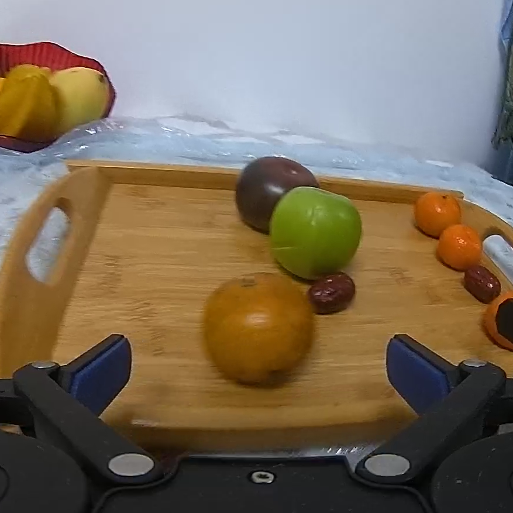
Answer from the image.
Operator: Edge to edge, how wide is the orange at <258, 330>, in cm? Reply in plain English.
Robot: The orange at <258, 330> is roughly 5.1 centimetres across.
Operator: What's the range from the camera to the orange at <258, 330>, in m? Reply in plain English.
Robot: From the lens, the orange at <258, 330> is about 0.179 metres away.
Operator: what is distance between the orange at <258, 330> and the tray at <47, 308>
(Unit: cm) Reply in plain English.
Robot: In the real scene, the orange at <258, 330> and the tray at <47, 308> are separated by 11.6 centimetres, point to point.
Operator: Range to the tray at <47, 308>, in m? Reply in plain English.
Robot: The z-distance from the camera to the tray at <47, 308> is 0.210 metres.
